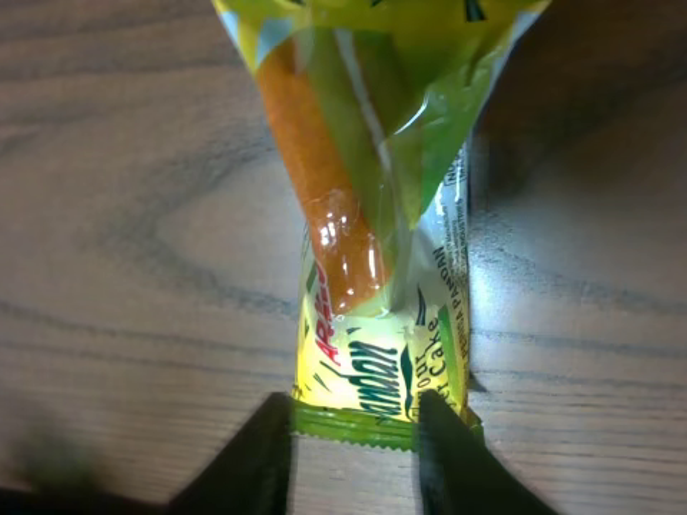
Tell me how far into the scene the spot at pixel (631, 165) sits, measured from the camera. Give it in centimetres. The spot at pixel (631, 165) sits 9.3 cm from the camera.
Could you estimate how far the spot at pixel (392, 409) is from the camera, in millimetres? The camera sees the spot at pixel (392, 409) at a depth of 112 mm.
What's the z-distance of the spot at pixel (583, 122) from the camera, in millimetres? The spot at pixel (583, 122) lies at roughly 91 mm from the camera.
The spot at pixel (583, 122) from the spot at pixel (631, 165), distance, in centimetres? Straight-line distance, the spot at pixel (583, 122) to the spot at pixel (631, 165): 1.4 cm.
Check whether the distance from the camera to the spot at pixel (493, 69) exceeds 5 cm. Yes
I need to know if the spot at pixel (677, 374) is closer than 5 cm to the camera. No
